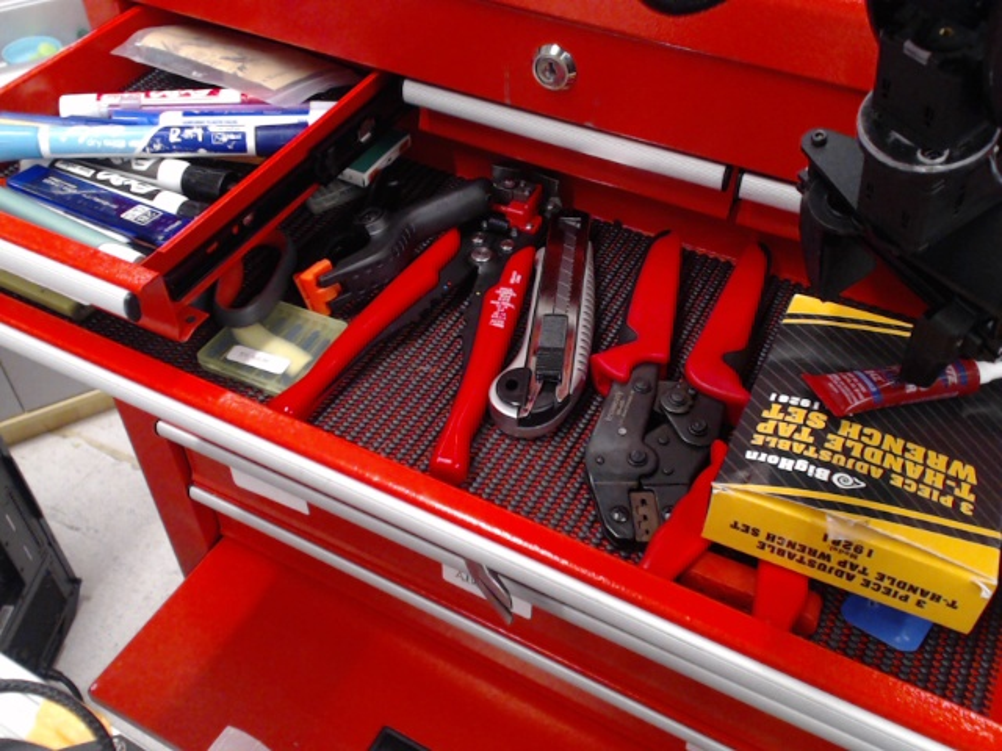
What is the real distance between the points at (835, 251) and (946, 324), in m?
0.062
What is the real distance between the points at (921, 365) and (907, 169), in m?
0.090
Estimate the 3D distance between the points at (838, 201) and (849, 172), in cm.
1.4
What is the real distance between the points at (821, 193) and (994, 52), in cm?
11.7
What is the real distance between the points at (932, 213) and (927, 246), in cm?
1.7
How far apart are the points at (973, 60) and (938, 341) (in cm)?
10.4
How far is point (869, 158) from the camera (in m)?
0.301
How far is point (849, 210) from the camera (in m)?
0.347
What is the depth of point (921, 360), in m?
0.336
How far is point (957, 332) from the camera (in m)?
0.309
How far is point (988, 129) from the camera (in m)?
0.273
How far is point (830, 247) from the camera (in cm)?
35.8
